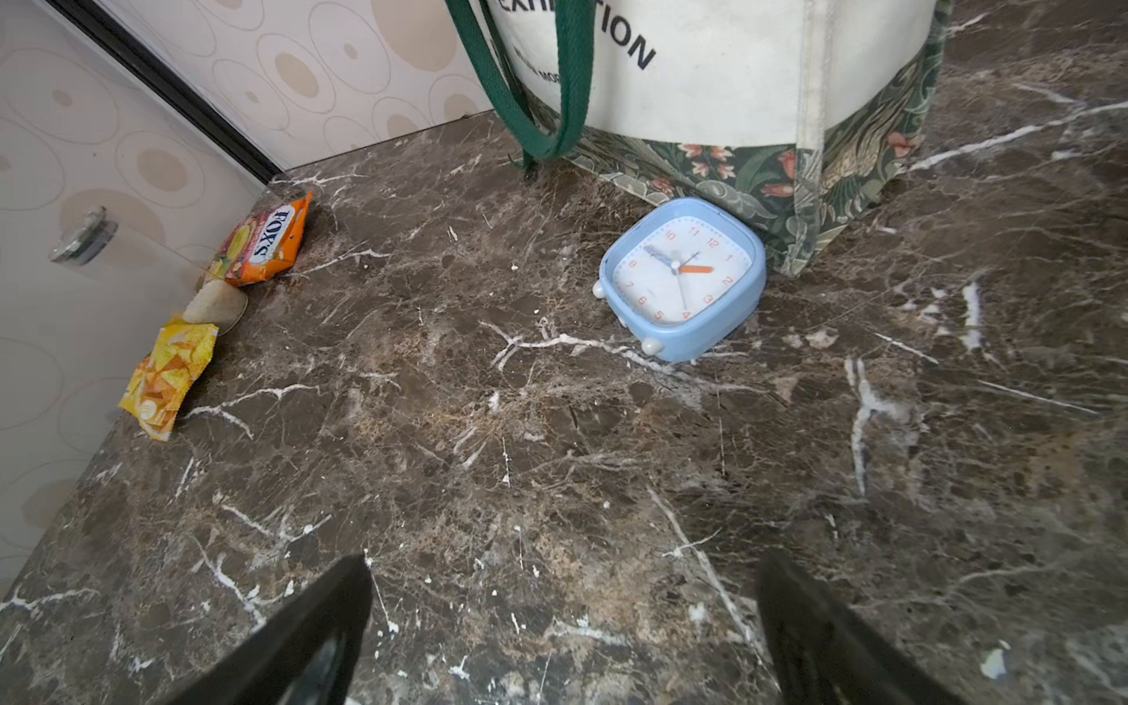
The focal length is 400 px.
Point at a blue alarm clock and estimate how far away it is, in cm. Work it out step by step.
Location: (683, 270)
Edges: (626, 327), (744, 225)
Size in the image = sqrt((744 - 626)^2 + (327 - 225)^2) = 156 px
Real size: about 9.3 cm
Distance = focal length * real size / size in the image = 400 * 9.3 / 156 = 23.8 cm
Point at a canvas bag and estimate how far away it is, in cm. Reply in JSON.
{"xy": [758, 106], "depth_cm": 18.9}
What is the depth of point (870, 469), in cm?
20.0
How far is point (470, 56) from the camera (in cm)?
28.8
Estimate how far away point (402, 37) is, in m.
0.497
